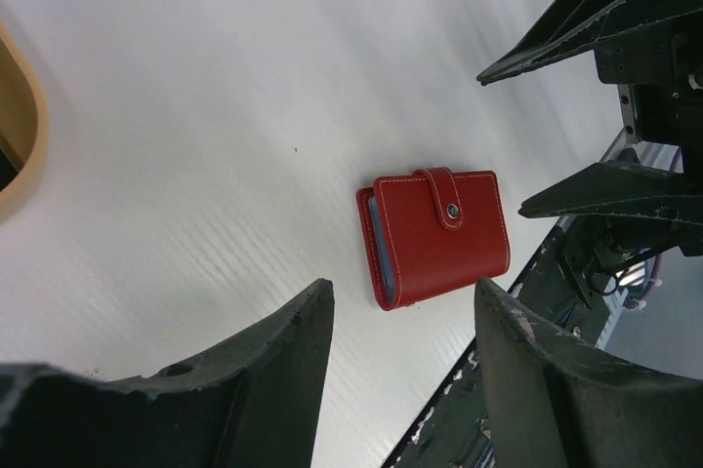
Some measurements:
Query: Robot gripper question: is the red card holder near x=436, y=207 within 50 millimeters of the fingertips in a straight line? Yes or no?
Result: no
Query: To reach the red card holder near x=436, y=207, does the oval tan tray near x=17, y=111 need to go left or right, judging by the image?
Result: right
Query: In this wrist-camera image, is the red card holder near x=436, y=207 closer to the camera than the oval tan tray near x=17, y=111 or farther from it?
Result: farther
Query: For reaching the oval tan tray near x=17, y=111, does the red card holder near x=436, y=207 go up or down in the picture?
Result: up
